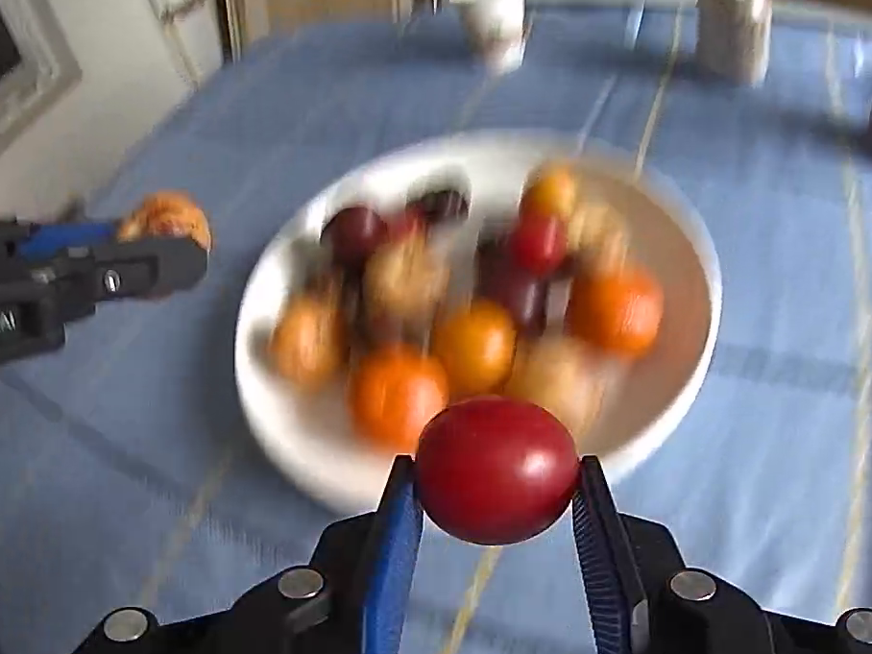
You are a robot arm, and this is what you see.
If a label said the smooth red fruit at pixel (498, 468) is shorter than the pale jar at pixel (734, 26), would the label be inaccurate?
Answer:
no
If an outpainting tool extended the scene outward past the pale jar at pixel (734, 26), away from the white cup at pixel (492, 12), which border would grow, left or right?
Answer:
right
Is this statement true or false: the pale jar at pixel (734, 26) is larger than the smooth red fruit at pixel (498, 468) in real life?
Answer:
true
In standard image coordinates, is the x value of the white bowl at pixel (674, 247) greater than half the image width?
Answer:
yes
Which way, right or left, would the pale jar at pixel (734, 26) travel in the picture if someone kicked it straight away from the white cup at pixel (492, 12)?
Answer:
right
